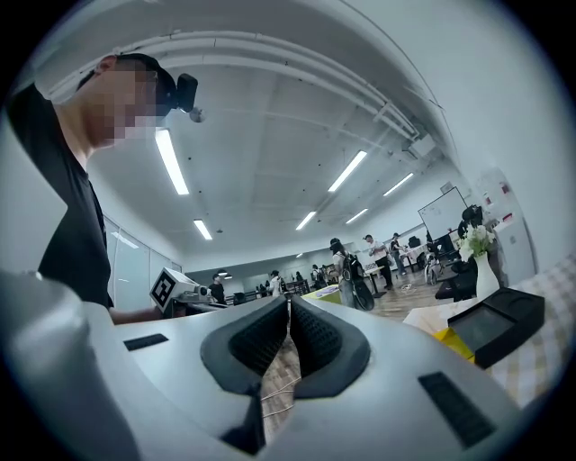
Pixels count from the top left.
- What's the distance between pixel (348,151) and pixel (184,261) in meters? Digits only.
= 6.37
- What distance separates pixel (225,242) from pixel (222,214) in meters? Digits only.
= 1.23
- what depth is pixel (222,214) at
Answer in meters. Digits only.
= 4.31
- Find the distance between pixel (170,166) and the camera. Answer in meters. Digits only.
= 1.43
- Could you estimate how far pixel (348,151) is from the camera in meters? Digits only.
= 3.08
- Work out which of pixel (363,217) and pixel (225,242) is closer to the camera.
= pixel (225,242)
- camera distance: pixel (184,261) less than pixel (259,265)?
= yes
